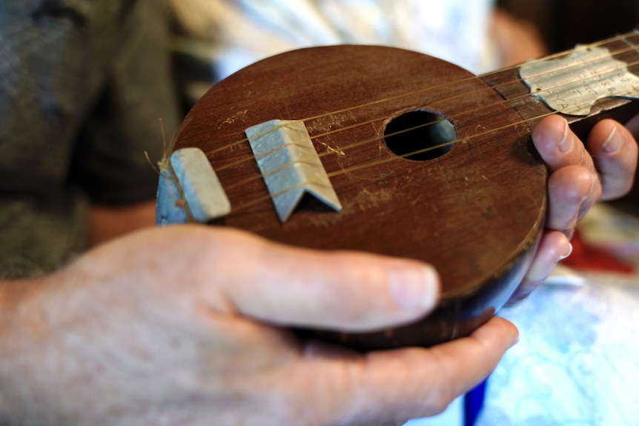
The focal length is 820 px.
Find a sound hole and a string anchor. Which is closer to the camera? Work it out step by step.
Sound hole: at (419, 135), depth ≈ 29.5 cm
String anchor: at (290, 165), depth ≈ 24.7 cm
Comparison: 24.7 < 29.5
Answer: string anchor
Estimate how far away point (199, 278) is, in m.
0.208
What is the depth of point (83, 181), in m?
0.427
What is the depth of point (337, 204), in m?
0.242
